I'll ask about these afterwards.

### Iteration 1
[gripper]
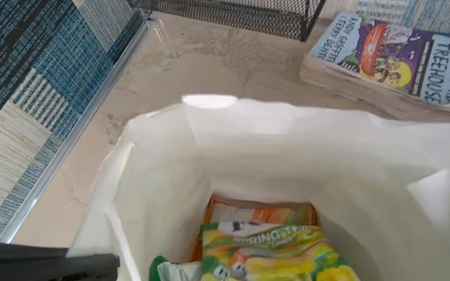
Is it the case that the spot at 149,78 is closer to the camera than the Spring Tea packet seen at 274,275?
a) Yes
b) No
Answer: b
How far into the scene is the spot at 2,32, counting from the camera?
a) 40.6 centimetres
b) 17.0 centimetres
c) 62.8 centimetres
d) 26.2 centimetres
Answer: a
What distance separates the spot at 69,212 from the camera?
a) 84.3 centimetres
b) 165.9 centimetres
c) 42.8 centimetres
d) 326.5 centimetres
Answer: c

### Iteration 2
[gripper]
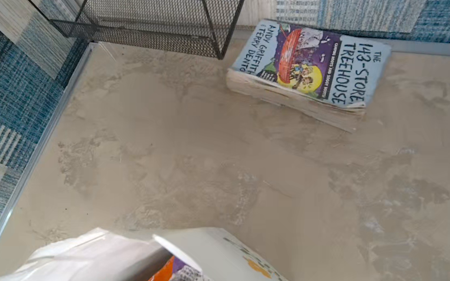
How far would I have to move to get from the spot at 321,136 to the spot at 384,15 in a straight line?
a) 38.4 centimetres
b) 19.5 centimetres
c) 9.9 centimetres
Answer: b

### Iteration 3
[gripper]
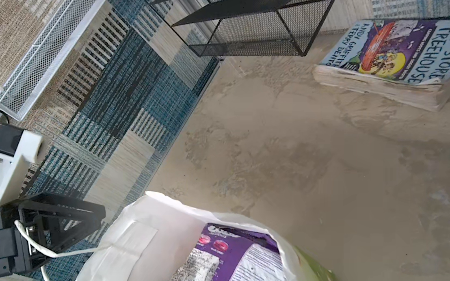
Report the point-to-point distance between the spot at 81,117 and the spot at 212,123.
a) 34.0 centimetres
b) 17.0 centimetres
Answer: a
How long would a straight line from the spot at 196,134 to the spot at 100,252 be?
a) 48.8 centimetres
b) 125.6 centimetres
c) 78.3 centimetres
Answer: a
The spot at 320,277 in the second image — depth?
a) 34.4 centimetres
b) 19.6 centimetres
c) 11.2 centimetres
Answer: a
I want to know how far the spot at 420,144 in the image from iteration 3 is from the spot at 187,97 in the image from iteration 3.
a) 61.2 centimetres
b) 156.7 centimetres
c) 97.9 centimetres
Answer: a
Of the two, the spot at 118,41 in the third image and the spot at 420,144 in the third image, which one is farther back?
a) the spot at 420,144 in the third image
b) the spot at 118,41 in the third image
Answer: b
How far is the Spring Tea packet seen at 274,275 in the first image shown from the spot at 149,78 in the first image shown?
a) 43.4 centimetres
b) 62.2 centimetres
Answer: a
